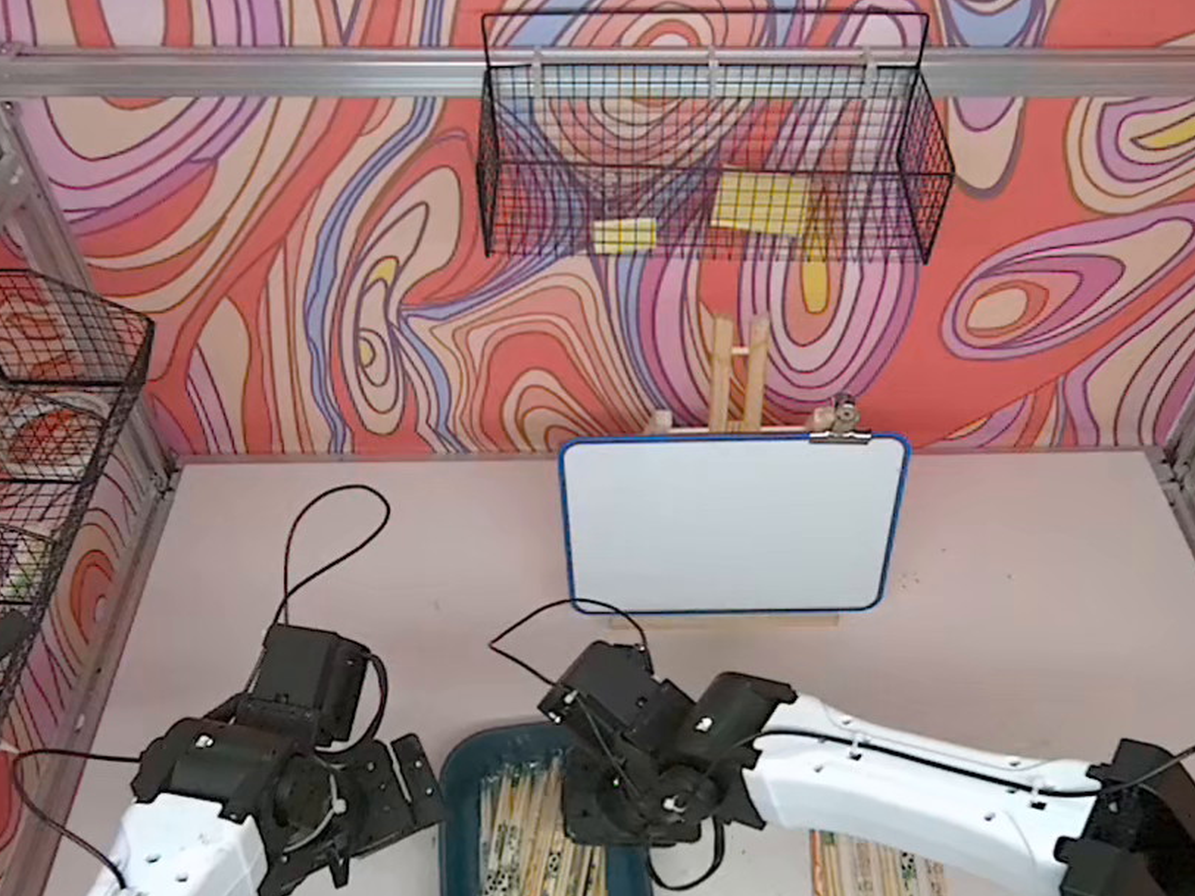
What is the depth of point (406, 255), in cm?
107.5
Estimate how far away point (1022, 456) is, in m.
1.270
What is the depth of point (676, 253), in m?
1.089
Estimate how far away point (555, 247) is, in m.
1.076
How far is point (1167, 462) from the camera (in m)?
1.249
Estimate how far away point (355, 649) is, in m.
0.666
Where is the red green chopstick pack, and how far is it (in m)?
(833, 868), 0.916 m
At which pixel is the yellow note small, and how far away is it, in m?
(637, 236), 0.843 m
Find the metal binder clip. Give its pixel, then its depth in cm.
(839, 422), 88.6 cm
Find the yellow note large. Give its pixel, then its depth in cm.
(745, 200), 91.1 cm
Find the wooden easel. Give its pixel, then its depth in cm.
(742, 417), 91.5 cm
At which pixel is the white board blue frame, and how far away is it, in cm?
(682, 524), 96.7 cm
